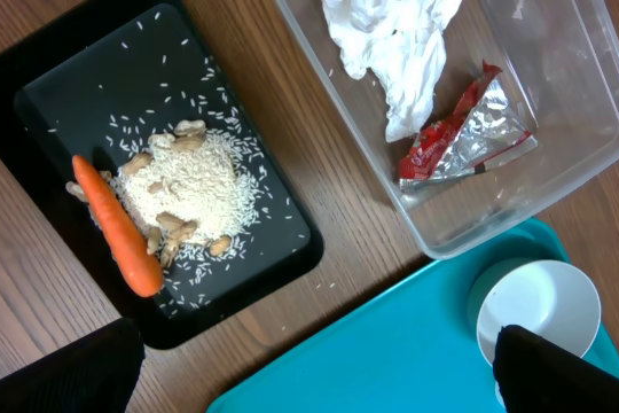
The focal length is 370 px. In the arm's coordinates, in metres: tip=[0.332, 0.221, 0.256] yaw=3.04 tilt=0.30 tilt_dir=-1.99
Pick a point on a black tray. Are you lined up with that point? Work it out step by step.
Black tray: at (83, 73)
Going straight down, the gripper lands at: (292, 195)
Gap right in the picture ~ -0.179 m
Gap up in the picture ~ 0.105 m
Picture right, in the arm's axes = (cos(yaw), sin(yaw)) = (cos(3.04), sin(3.04)) = (-0.995, 0.101)
Picture up, in the arm's axes = (-sin(yaw), cos(yaw)) = (-0.101, -0.995)
Move = gap right * picture right + gap up * picture up = -0.179 * (-0.995, 0.101) + 0.105 * (-0.101, -0.995) = (0.167, -0.123) m
New position = tip + move = (0.332, 0.221) + (0.167, -0.123) = (0.499, 0.098) m
Distance to move = sqrt(0.167**2 + (-0.123)**2) = 0.207 m
Lined up (within 0.02 m)? 0.207 >= 0.02, so no
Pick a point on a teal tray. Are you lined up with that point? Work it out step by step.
Teal tray: at (393, 360)
Going straight down, the gripper lands at: (292, 195)
Gap right in the picture ~ 0.105 m
Gap up in the picture ~ -0.175 m
Picture right, in the arm's axes = (cos(yaw), sin(yaw)) = (cos(3.04), sin(3.04)) = (-0.995, 0.101)
Picture up, in the arm's axes = (-sin(yaw), cos(yaw)) = (-0.101, -0.995)
Move = gap right * picture right + gap up * picture up = 0.105 * (-0.995, 0.101) + (-0.175) * (-0.101, -0.995) = (-0.087, 0.185) m
New position = tip + move = (0.332, 0.221) + (-0.087, 0.185) = (0.245, 0.406) m
Distance to move = sqrt((-0.087)**2 + 0.185**2) = 0.204 m
Lined up (within 0.02 m)? 0.204 >= 0.02, so no
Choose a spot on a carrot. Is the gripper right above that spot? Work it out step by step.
Carrot: at (139, 264)
Going straight down, the gripper lands at: (292, 195)
Gap right in the picture ~ -0.134 m
Gap up in the picture ~ -0.057 m
Picture right, in the arm's axes = (cos(yaw), sin(yaw)) = (cos(3.04), sin(3.04)) = (-0.995, 0.101)
Picture up, in the arm's axes = (-sin(yaw), cos(yaw)) = (-0.101, -0.995)
Move = gap right * picture right + gap up * picture up = -0.134 * (-0.995, 0.101) + (-0.057) * (-0.101, -0.995) = (0.139, 0.043) m
New position = tip + move = (0.332, 0.221) + (0.139, 0.043) = (0.471, 0.264) m
Distance to move = sqrt(0.139**2 + 0.043**2) = 0.145 m
Lined up (within 0.02 m)? 0.145 >= 0.02, so no
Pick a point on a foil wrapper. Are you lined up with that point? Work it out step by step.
Foil wrapper: at (480, 138)
Going straight down, the gripper lands at: (292, 195)
Gap right in the picture ~ 0.157 m
Gap up in the picture ~ 0.055 m
Picture right, in the arm's axes = (cos(yaw), sin(yaw)) = (cos(3.04), sin(3.04)) = (-0.995, 0.101)
Picture up, in the arm's axes = (-sin(yaw), cos(yaw)) = (-0.101, -0.995)
Move = gap right * picture right + gap up * picture up = 0.157 * (-0.995, 0.101) + 0.055 * (-0.101, -0.995) = (-0.162, -0.039) m
New position = tip + move = (0.332, 0.221) + (-0.162, -0.039) = (0.170, 0.182) m
Distance to move = sqrt((-0.162)**2 + (-0.039)**2) = 0.167 m
Lined up (within 0.02 m)? 0.167 >= 0.02, so no
